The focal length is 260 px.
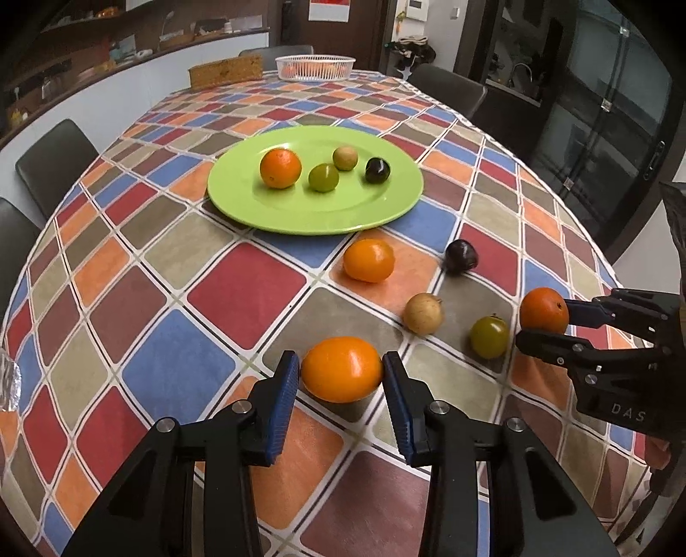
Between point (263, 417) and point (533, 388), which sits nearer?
point (263, 417)

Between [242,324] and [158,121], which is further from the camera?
[158,121]

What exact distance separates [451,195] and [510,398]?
223mm

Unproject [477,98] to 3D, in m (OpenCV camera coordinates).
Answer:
(0.350, -0.493, 0.470)

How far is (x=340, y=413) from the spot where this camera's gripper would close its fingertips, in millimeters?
33

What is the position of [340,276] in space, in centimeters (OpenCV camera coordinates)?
(0.0, -1.1, 19.0)

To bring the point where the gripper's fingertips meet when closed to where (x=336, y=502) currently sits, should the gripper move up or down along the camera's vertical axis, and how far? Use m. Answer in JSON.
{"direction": "down", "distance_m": 0.076}

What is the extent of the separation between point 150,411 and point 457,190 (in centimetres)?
35.9

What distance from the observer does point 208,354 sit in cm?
14.8

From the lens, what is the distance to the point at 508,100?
140.5 centimetres

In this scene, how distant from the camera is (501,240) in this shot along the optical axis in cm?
23.5

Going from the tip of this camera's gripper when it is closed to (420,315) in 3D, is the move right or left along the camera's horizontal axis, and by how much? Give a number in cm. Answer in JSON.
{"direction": "right", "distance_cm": 4.8}

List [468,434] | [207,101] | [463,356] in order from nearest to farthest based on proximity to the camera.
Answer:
[468,434] → [463,356] → [207,101]

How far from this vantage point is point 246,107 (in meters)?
0.423

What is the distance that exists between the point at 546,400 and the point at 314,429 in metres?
0.169

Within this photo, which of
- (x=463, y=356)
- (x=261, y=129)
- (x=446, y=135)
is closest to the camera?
(x=463, y=356)

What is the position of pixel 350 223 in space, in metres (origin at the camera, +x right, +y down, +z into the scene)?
(0.007, -0.051, 0.195)

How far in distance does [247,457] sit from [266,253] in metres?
0.159

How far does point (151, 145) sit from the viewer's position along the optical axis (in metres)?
0.335

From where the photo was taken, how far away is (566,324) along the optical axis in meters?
0.126

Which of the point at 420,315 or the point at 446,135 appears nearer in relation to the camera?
the point at 420,315

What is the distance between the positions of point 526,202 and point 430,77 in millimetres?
642

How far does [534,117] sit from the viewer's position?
5.022 feet

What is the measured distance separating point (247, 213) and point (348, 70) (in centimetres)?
79.0

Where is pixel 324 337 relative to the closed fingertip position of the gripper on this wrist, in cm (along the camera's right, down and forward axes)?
(-1.0, -0.6, 3.1)

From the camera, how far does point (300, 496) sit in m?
0.107

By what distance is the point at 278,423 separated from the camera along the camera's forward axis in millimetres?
76
